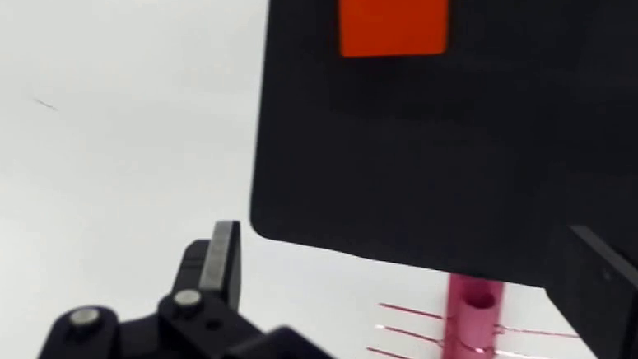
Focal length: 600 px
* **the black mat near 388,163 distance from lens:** 0.442 meters
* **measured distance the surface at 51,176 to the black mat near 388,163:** 0.269 meters
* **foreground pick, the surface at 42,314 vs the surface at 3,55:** the surface at 3,55
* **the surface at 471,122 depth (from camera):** 0.421 meters
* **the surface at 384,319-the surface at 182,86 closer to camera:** the surface at 182,86
